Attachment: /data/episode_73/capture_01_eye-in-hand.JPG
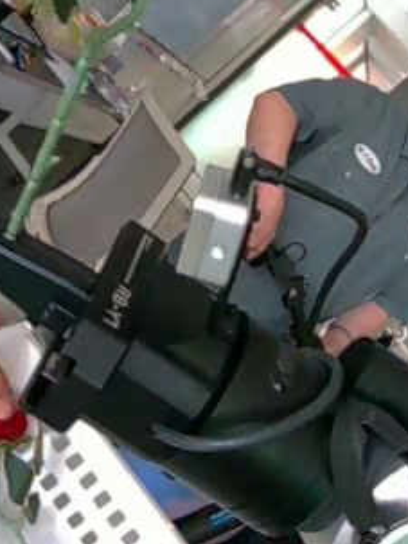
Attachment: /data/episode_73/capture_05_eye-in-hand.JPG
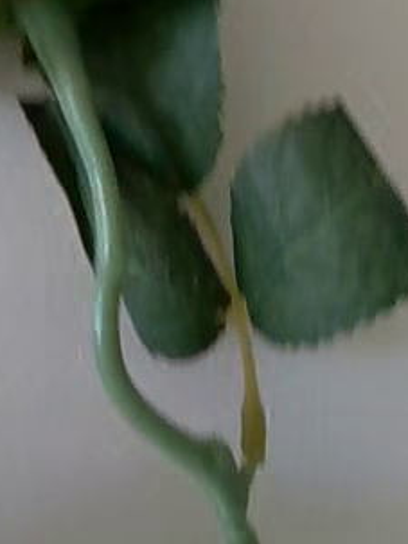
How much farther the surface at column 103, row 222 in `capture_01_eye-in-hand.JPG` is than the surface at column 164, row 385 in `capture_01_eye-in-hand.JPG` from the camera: 172.7 cm.
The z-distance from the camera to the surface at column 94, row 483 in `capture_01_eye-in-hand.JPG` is 79.9 cm.
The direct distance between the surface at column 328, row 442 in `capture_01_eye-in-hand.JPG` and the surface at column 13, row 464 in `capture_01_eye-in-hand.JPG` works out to 48.3 cm.
